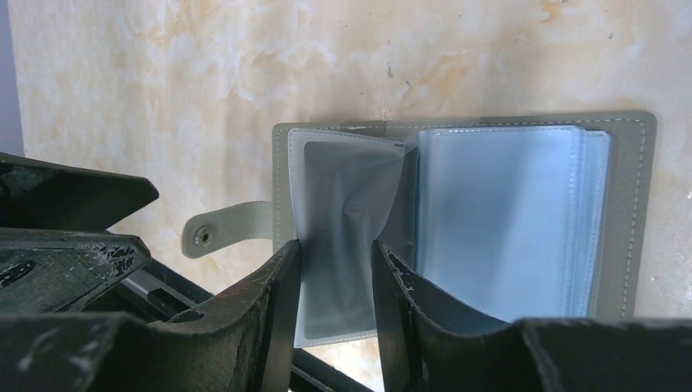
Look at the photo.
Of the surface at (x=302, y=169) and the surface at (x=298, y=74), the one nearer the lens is the surface at (x=302, y=169).
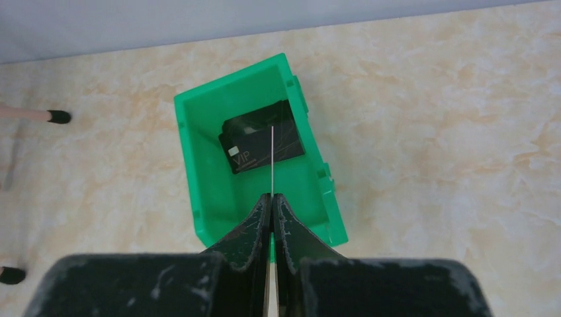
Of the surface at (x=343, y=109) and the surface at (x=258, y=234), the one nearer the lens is the surface at (x=258, y=234).
